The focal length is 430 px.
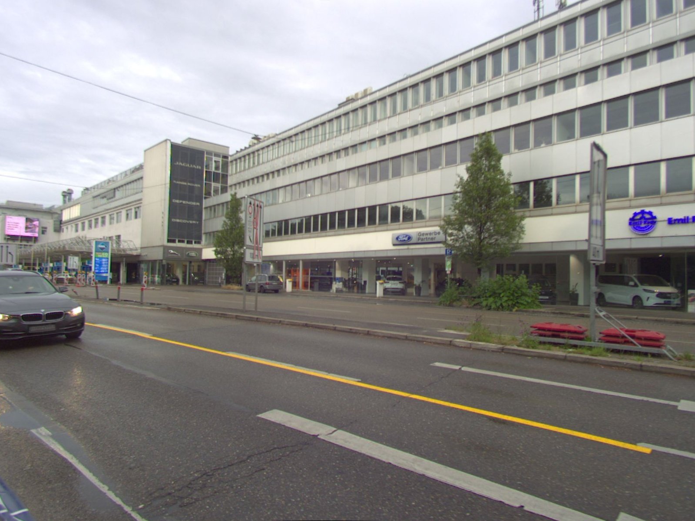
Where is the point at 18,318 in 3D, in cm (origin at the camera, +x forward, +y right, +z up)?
(838, -659, -112)

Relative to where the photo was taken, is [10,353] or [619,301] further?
[619,301]

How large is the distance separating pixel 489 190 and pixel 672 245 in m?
8.55

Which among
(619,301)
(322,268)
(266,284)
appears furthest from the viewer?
(322,268)

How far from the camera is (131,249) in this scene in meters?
65.2

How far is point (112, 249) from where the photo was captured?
58.5 meters

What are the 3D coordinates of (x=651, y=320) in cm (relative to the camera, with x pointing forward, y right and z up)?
(1815, 1230, -235)

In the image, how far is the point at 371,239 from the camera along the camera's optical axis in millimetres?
35287

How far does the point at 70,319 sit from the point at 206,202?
53.3 metres

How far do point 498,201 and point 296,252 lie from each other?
23.5 metres

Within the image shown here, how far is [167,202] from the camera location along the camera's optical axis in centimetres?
5685

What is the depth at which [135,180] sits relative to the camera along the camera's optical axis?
64596 mm

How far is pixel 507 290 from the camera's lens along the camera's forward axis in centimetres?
2281

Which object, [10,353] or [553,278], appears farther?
[553,278]

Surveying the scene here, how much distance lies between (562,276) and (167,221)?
4695cm

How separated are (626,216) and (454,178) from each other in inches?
415

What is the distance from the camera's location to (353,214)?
39.6m

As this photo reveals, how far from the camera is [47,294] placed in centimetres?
905

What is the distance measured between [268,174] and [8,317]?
48.1 meters

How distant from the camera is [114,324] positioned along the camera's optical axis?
12.2 m

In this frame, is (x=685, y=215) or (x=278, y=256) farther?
(x=278, y=256)

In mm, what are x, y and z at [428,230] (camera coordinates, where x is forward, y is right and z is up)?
(31044, 5750, 2074)

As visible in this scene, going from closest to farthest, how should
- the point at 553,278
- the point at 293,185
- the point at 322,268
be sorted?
the point at 553,278 < the point at 293,185 < the point at 322,268
